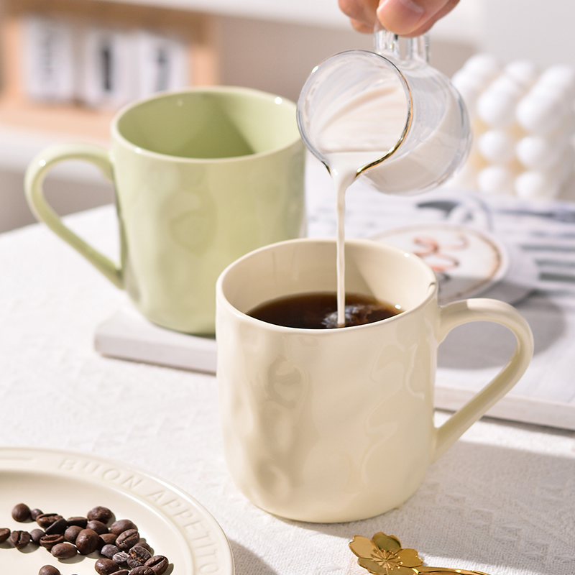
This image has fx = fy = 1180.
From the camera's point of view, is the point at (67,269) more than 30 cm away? yes
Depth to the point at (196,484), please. approx. 49.5 cm
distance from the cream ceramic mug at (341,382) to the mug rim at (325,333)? approx. 2.1 cm
